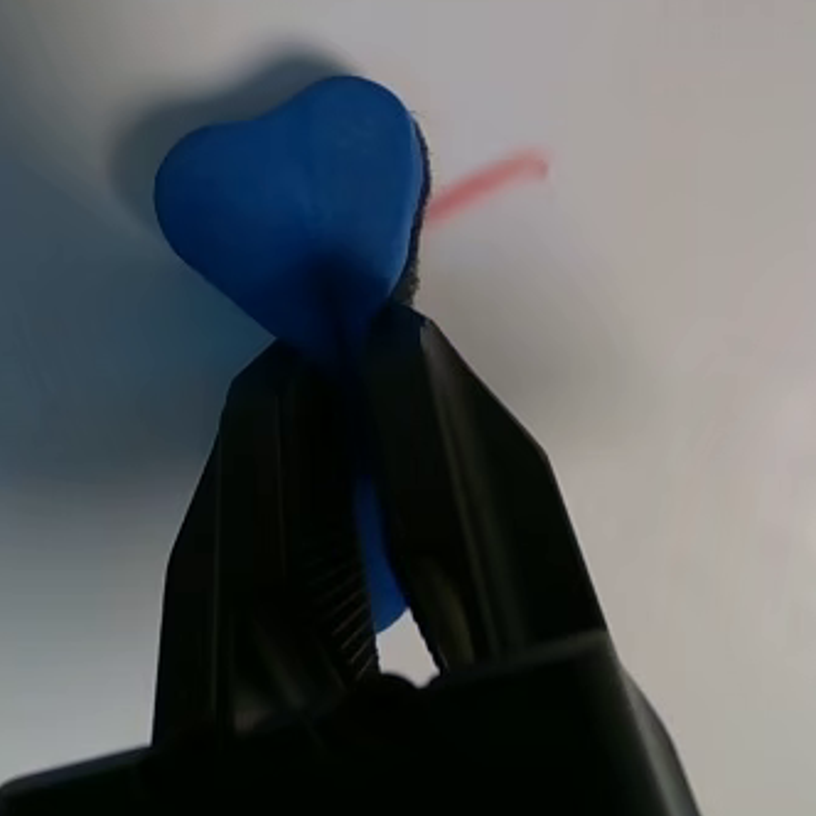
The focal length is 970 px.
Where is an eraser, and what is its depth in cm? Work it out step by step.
Position in the image: (296, 200)
Edge pixels: (229, 296), (398, 101)
Apparent span = sqrt((398 - 229)^2 + (296 - 101)^2) = 258 px
Physical span: about 3.5 cm
Depth = focal length * physical span / apparent span = 970 * 3.5 / 258 = 13.2 cm
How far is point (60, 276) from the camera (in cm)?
16.1
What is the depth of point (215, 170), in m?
0.131
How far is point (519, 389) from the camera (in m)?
0.156
